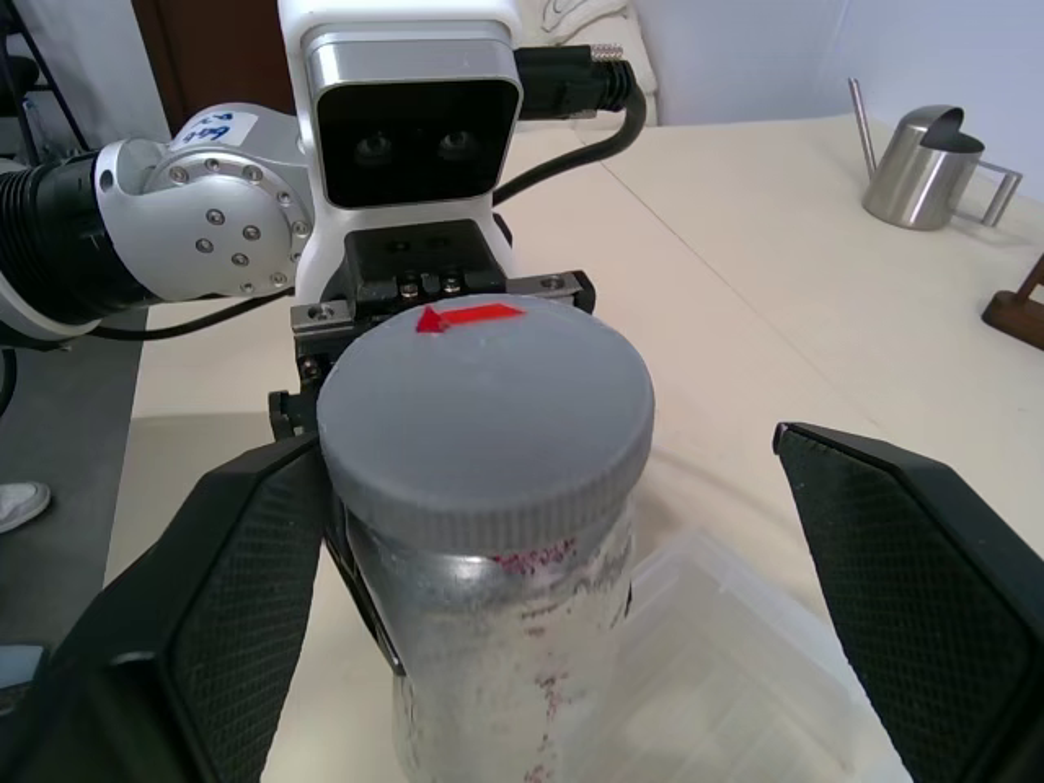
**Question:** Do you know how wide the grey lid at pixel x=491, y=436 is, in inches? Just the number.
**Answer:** 1.8

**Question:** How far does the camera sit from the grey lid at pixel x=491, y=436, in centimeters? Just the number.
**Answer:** 8.5

